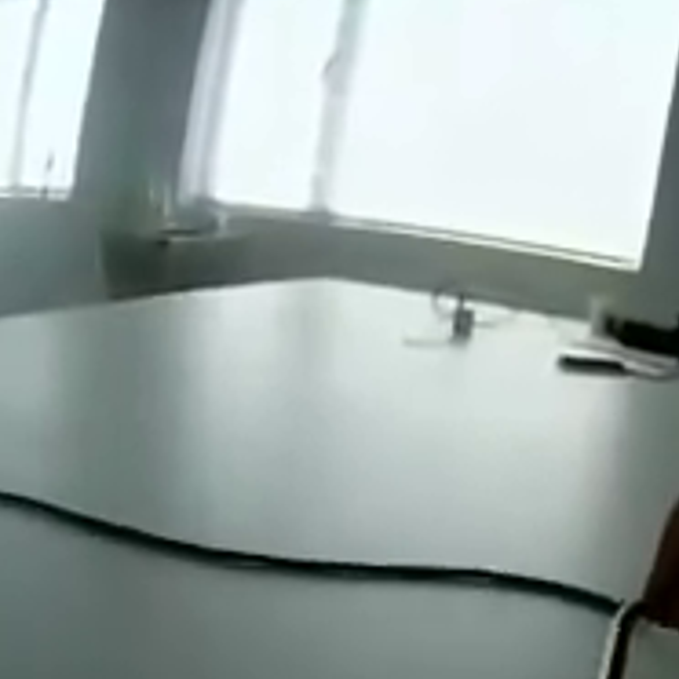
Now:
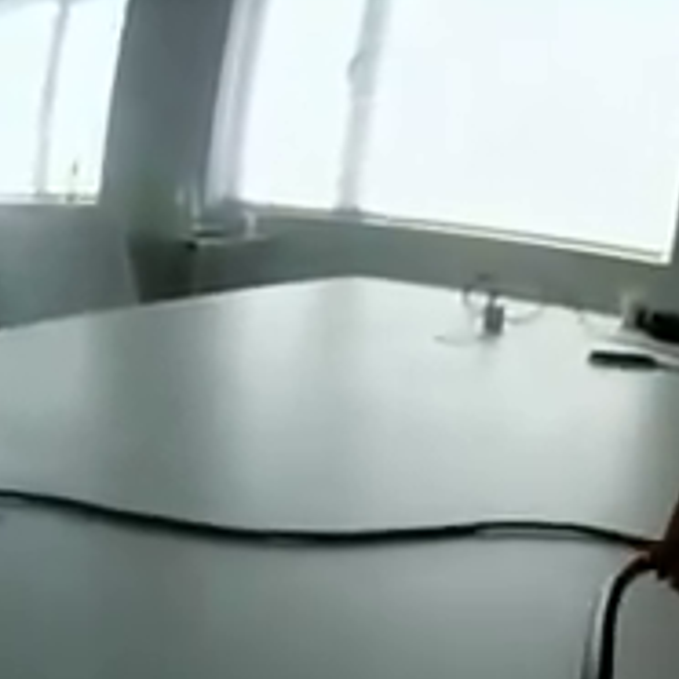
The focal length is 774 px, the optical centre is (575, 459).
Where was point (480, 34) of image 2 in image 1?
[456, 38]
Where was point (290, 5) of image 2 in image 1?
[267, 4]
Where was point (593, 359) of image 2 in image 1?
[562, 364]
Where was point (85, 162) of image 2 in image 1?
[60, 157]
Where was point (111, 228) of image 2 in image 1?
[84, 223]
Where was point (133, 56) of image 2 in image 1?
[110, 52]
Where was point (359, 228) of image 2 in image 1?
[329, 229]
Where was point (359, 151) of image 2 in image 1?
[332, 153]
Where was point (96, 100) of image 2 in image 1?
[72, 94]
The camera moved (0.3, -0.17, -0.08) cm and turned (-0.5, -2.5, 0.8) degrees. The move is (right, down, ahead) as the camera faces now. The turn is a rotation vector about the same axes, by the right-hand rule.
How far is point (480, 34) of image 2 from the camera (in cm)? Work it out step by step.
Same point in image 1: (456, 38)
Lens distortion: too large to triangulate
Depth ≈ 238.9 cm
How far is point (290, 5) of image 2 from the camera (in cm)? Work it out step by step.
Same point in image 1: (267, 4)
Lens distortion: too large to triangulate
Depth ≈ 255.2 cm
